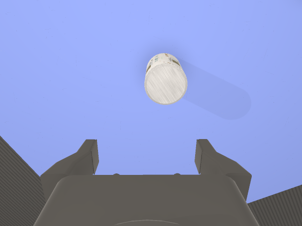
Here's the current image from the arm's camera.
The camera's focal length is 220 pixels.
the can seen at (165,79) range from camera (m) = 0.362
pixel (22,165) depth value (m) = 1.696
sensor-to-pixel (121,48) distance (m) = 0.449
